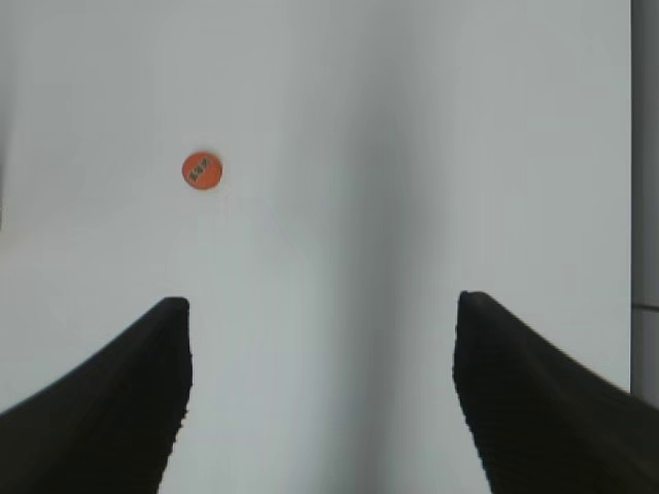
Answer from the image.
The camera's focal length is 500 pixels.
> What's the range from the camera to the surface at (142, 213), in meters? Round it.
0.40m
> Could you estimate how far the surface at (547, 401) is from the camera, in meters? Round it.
0.08m
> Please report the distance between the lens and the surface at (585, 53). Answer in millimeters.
414mm
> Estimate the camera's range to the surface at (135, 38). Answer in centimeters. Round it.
40cm
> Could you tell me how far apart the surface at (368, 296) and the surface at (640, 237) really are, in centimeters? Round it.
24cm
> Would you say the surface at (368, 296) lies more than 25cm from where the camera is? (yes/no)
Yes
